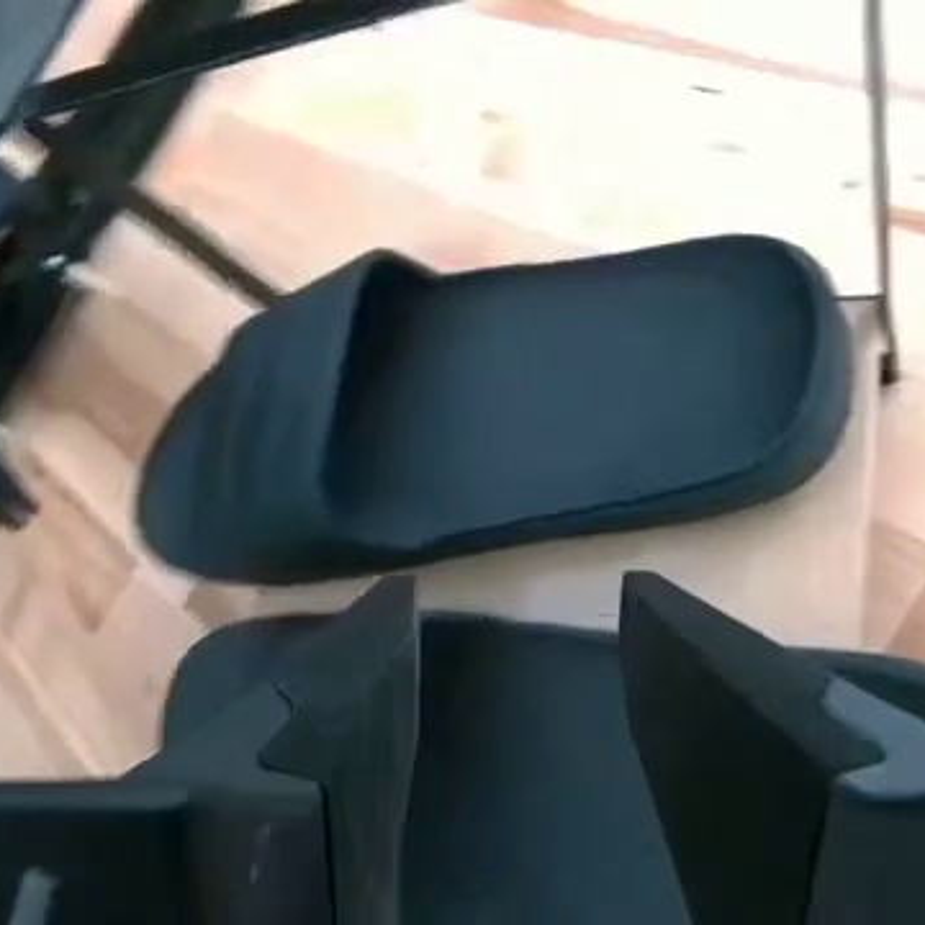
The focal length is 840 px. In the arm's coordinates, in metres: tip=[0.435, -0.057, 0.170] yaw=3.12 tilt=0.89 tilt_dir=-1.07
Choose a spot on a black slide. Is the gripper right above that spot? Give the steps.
Black slide: pixel (430, 414)
Going straight down, the gripper lands at: (792, 714)
Error right in the picture ≈ -0.079 m
Error up in the picture ≈ 0.085 m
Picture right, in the arm's axes = (cos(yaw), sin(yaw)) = (cos(3.12), sin(3.12)) = (-1.000, 0.022)
Picture up, in the arm's axes = (-sin(yaw), cos(yaw)) = (-0.022, -1.000)
Move = error right × picture right + error up × picture up = -0.079 × (-1.000, 0.022) + 0.085 × (-0.022, -1.000) = (0.077, -0.087) m
Target = tip + move = (0.435, -0.057) + (0.077, -0.087) = (0.512, -0.144) m
Length of the move = √(0.077² + (-0.087)²) = 0.116 m
Lined up (within 0.02 m)? 0.116 ≥ 0.02, so no
